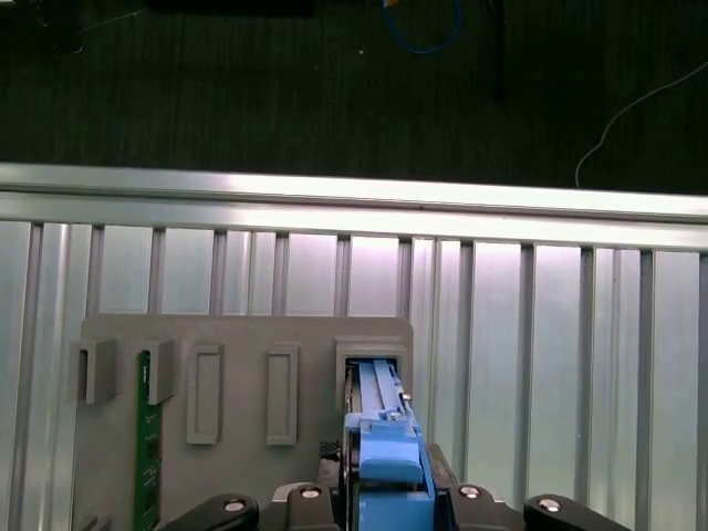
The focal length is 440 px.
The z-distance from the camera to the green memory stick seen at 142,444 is 24.7 centimeters.
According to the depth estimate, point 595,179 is 111.2 centimeters from the camera.
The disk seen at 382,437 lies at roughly 12.8 centimeters from the camera.
